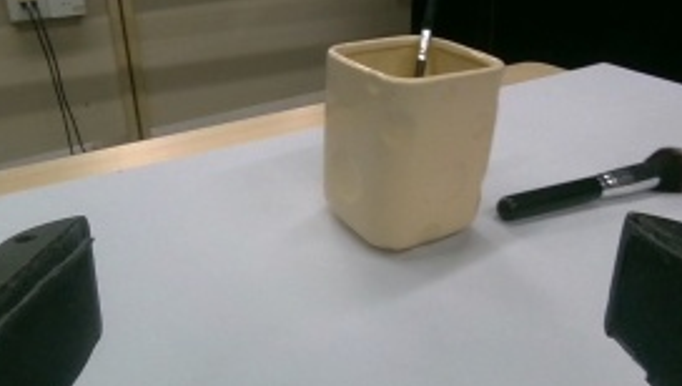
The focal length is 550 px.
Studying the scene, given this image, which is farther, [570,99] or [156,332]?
[570,99]

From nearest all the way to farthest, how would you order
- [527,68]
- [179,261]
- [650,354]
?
[650,354], [179,261], [527,68]

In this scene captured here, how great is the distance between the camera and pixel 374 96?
11.18 inches

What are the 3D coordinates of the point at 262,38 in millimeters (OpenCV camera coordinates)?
(-241, -464, 1631)

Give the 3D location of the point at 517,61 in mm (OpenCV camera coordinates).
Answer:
(471, -354, 1507)

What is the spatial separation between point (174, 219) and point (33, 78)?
45.74 inches

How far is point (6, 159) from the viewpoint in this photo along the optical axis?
51.67 inches

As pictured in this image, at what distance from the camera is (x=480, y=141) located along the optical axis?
31.5 cm

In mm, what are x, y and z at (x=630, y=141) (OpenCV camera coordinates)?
(251, -45, 494)

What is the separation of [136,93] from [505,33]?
1022 millimetres

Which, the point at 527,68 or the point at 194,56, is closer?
the point at 527,68

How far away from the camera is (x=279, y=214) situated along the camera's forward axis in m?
0.364

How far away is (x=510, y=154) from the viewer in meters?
0.462

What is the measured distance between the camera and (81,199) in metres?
0.369

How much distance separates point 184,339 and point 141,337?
0.021 metres

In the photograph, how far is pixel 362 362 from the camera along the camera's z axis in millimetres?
255

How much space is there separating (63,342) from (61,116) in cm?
146.0

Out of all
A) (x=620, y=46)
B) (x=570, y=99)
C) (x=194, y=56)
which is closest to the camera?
(x=570, y=99)

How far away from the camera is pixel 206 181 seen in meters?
0.401

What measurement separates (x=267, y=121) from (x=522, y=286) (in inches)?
13.15

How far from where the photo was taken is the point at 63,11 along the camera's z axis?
49.12 inches

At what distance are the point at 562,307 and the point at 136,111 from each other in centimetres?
140.2

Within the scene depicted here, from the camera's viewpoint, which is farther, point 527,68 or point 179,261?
point 527,68
